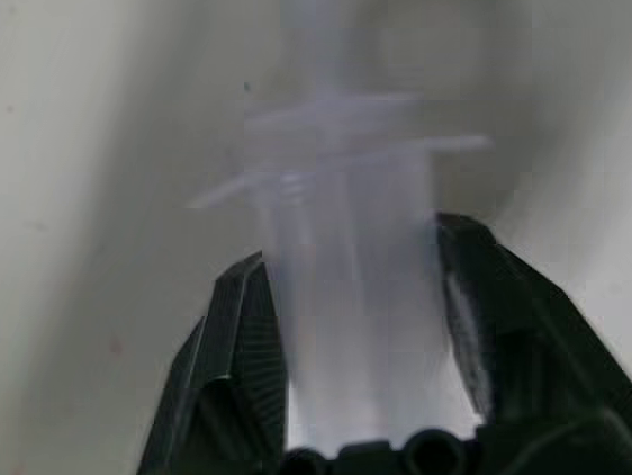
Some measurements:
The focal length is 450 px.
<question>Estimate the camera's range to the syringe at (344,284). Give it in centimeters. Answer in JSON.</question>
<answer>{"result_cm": 8.2}</answer>
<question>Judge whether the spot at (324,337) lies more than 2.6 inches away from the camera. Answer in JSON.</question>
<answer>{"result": true}</answer>
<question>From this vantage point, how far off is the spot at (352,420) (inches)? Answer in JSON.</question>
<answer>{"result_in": 3.5}</answer>
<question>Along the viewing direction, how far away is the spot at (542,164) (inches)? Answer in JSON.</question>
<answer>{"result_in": 3.7}</answer>
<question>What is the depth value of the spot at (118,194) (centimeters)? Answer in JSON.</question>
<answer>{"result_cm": 11.5}</answer>
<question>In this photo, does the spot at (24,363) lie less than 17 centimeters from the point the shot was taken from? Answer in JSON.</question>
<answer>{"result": true}</answer>
